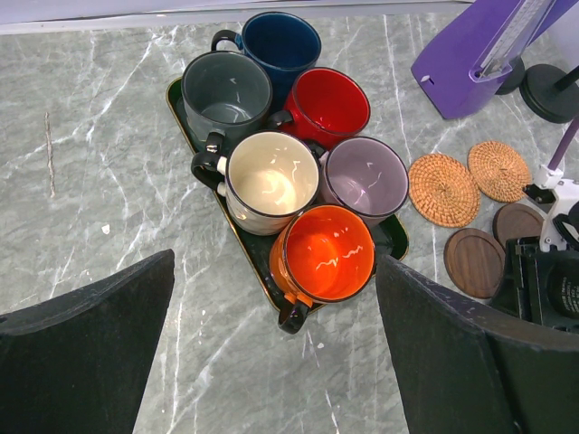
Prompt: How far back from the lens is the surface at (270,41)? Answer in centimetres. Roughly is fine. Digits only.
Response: 42

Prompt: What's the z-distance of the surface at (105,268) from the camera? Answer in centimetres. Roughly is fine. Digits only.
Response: 36

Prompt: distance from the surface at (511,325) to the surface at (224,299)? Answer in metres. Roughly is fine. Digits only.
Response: 0.32

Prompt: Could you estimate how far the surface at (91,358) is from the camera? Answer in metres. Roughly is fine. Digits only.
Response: 0.09

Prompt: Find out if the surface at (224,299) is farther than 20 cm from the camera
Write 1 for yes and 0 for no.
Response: 1

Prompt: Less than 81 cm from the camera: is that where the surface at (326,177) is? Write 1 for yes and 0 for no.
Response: 1

